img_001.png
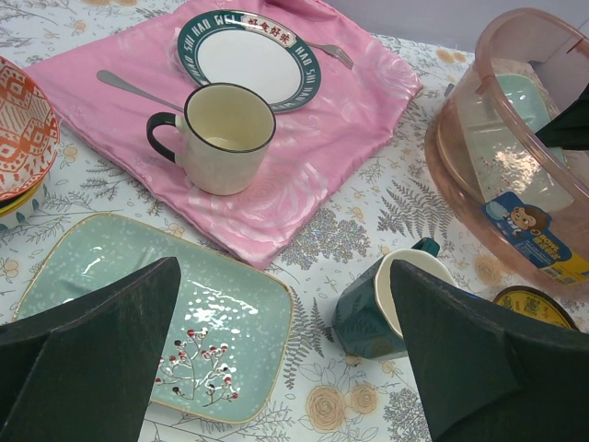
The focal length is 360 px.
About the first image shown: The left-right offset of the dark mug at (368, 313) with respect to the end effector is 7 centimeters right.
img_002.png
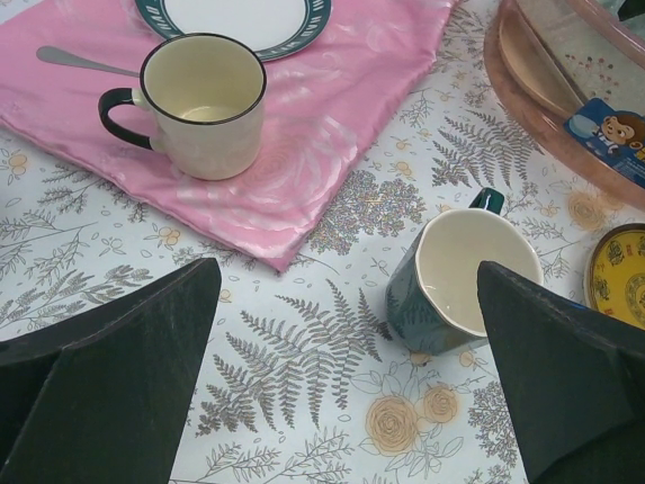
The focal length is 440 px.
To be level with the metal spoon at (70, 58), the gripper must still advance 29 centimeters.
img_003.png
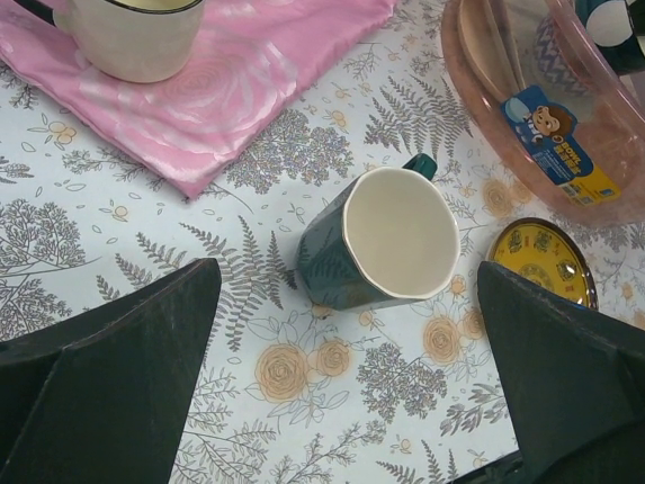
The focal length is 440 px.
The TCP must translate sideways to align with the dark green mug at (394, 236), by 3 centimeters right.
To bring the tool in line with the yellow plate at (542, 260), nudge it right.
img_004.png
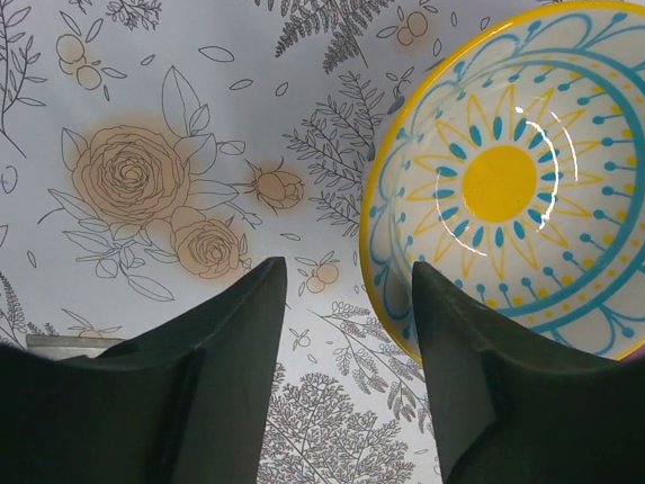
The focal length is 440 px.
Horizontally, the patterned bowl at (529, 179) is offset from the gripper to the right.
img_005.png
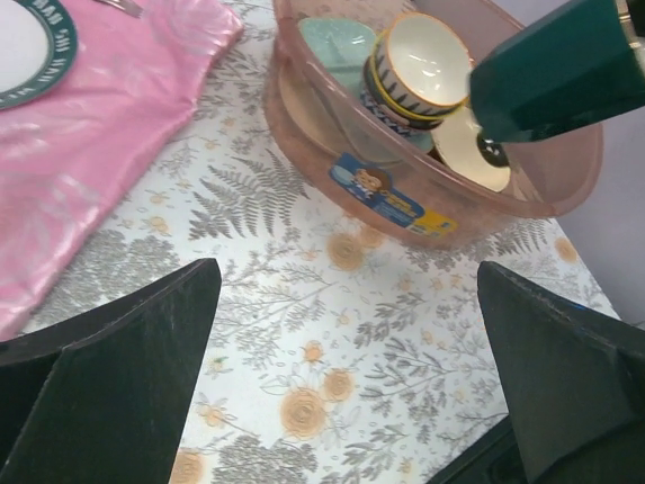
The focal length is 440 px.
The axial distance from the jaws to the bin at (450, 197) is 19 centimeters.
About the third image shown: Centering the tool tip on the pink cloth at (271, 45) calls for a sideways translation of 7 centimeters left.
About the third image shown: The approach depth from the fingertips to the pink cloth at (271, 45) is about 27 centimeters.
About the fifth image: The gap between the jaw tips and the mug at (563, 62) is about 21 centimeters.
